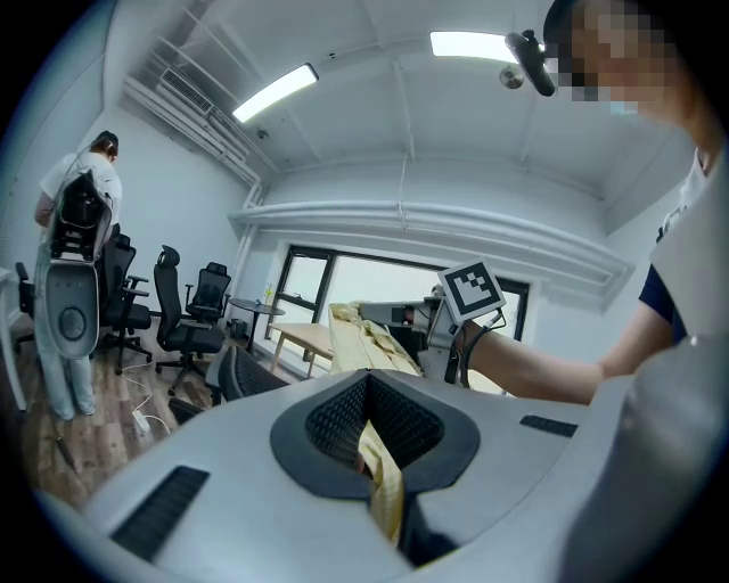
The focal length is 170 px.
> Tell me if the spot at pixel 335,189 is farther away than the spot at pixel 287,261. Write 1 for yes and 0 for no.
0
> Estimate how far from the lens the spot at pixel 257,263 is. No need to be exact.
289cm.
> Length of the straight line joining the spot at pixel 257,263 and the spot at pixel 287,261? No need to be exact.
59cm.
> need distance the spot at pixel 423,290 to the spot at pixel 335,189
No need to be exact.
198cm.
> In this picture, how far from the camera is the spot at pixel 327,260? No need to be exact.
271cm.
